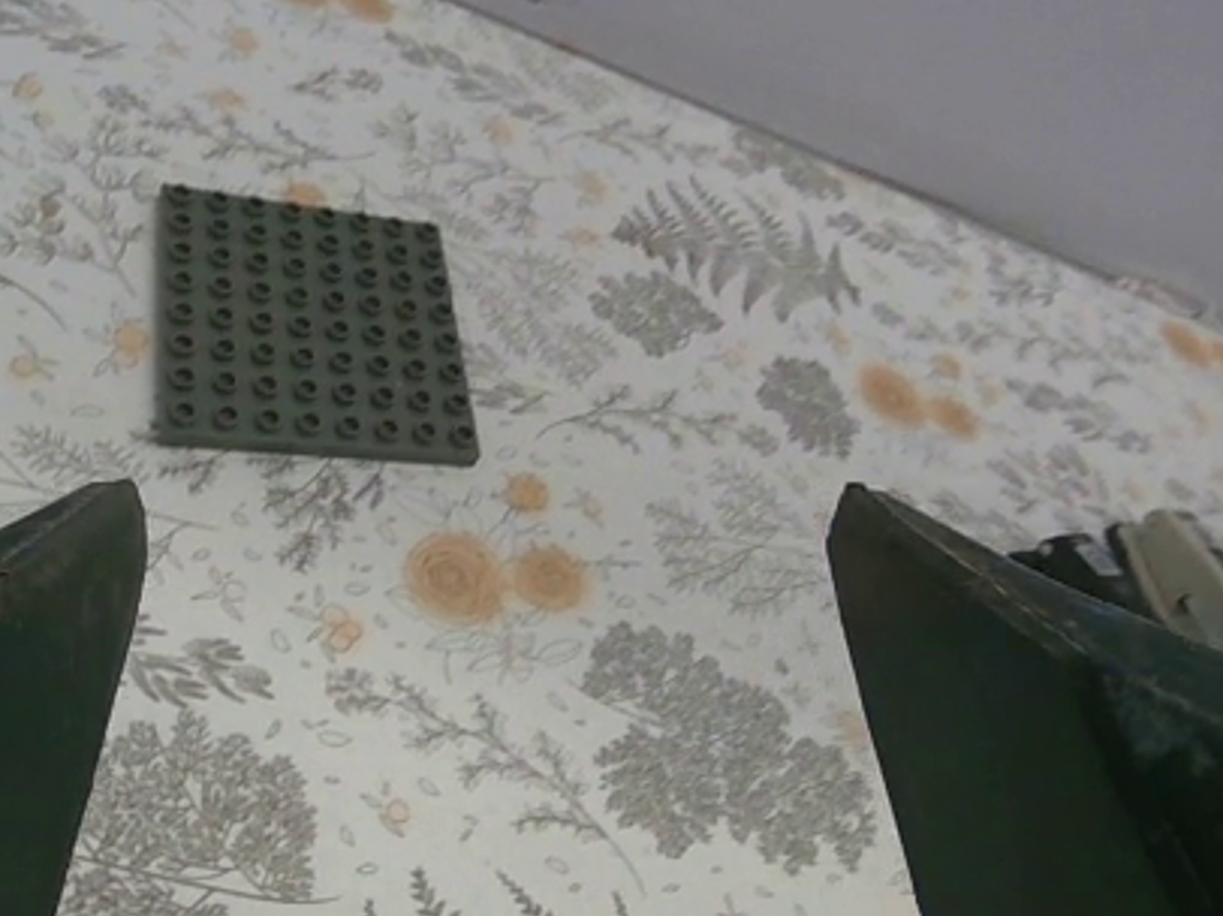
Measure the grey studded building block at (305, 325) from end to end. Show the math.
Real span ≈ 12.3 cm
Endpoints: (160, 315), (454, 336)
Apparent span = √((454 − 160)² + (336 − 315)²) = 295 px
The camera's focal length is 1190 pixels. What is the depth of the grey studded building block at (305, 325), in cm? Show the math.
Distance = focal length × real span / apparent span = 1190 × 12.3 / 295 = 49.6 cm
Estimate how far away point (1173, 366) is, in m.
0.752
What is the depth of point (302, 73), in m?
0.595
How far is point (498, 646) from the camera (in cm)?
44.3
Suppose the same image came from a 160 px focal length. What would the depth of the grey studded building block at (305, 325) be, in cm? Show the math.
Distance = focal length × real span / apparent span = 160 × 12.3 / 295 = 6.7 cm
